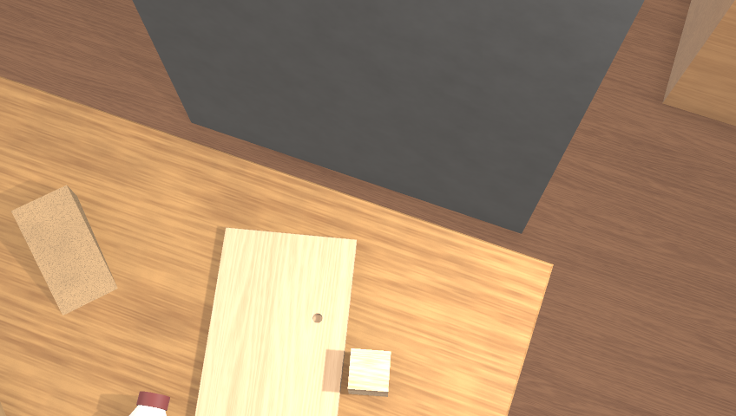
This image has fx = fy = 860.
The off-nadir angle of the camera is 19 degrees.
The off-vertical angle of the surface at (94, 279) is 74 degrees.
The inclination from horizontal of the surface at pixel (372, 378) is 0 degrees.
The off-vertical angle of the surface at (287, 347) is 90 degrees.
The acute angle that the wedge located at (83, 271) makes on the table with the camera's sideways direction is 62 degrees.
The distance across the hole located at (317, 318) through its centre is 1 centimetre.
